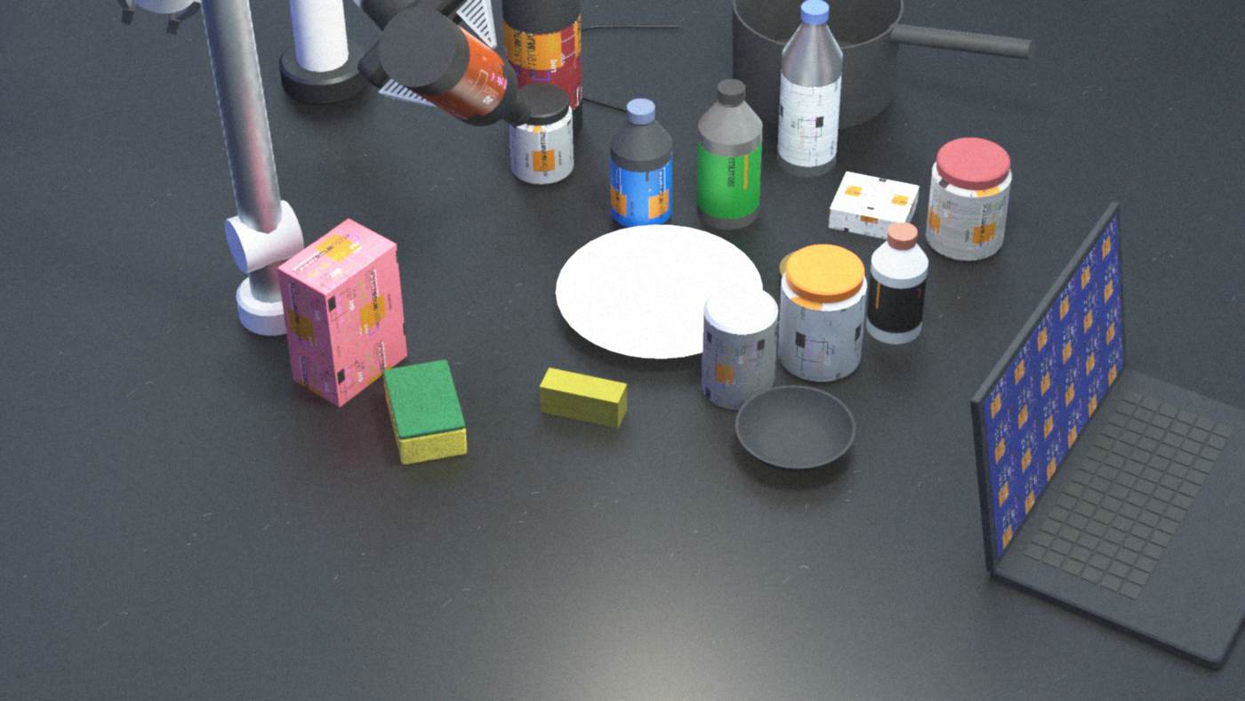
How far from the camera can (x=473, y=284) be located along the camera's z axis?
7.890 feet

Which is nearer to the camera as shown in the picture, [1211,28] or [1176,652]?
[1176,652]

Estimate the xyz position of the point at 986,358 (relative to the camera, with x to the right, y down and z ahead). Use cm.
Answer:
(37.8, 0.9, 230.7)

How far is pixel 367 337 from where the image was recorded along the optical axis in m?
2.247

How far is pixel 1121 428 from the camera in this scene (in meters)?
2.210

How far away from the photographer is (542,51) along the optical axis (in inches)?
98.52

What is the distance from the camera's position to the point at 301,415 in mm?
2252

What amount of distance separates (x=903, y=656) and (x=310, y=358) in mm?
671

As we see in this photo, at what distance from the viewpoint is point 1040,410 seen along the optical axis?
6.843 ft

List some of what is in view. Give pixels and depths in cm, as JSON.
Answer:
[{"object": "bowl", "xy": [795, 428], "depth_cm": 222.6}, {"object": "jar", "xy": [543, 136], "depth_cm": 248.3}]

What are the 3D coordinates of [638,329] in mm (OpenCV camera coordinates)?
(16, -22, 2340)

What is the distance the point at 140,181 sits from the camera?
2.547 metres

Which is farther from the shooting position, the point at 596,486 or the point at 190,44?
the point at 190,44

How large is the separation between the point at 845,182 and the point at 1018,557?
0.569m

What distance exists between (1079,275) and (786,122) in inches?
20.00

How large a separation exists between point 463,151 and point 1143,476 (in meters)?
0.884

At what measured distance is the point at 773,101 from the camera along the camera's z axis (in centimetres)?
259.9

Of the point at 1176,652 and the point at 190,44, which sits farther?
the point at 190,44
